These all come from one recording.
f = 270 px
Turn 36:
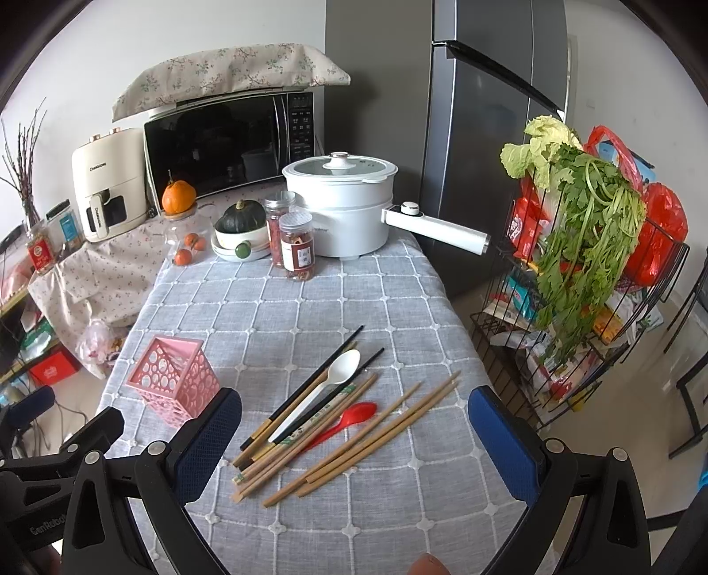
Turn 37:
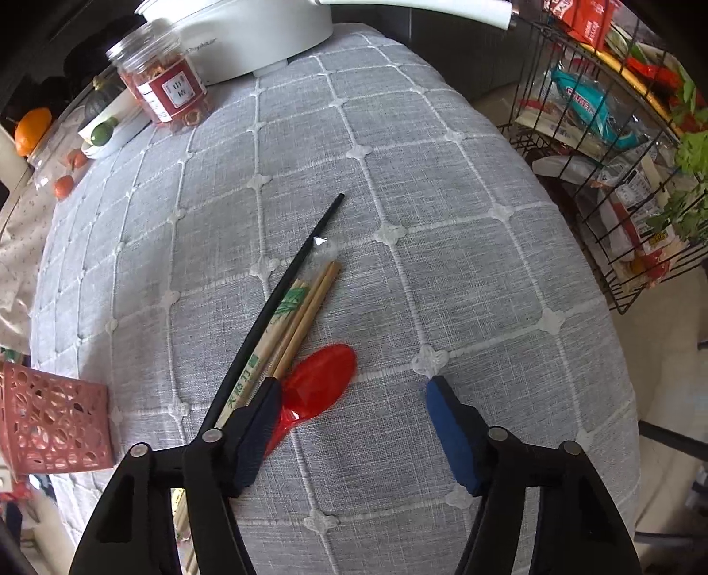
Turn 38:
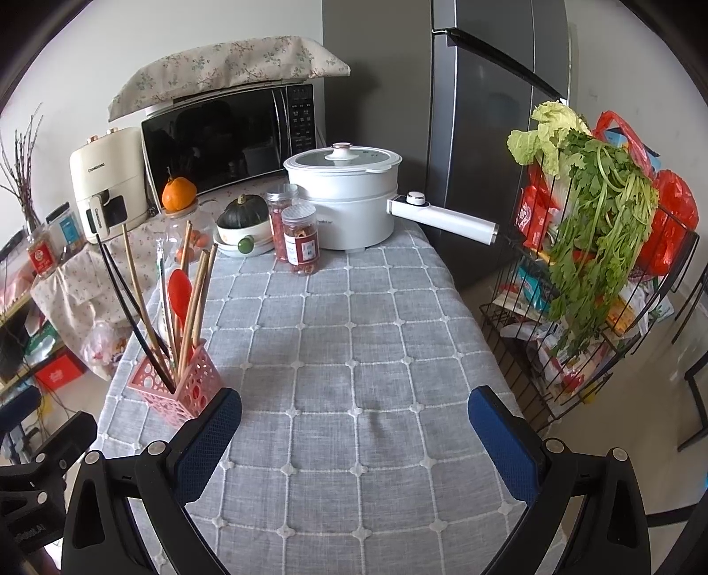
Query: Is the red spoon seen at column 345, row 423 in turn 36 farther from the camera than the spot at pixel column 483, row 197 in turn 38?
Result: No.
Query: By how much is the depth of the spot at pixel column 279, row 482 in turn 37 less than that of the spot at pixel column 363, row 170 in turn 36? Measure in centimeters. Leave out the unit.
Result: 36.2
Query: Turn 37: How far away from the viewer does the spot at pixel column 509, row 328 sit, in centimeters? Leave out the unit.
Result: 12.0
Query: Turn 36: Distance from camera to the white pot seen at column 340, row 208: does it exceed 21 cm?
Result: Yes.
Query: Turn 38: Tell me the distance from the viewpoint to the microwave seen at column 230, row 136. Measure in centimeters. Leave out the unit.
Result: 50.4
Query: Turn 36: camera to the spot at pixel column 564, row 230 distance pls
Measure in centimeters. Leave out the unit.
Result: 21.2
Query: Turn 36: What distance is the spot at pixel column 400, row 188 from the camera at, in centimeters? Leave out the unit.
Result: 69.0
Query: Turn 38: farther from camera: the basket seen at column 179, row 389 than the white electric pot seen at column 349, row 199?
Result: No.
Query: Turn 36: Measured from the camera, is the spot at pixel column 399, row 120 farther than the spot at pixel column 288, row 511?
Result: Yes.
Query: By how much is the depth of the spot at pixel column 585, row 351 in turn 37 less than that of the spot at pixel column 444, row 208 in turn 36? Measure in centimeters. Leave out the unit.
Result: 50.4
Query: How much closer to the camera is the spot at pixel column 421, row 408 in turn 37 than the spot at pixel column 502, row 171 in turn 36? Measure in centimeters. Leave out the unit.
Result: 54.6
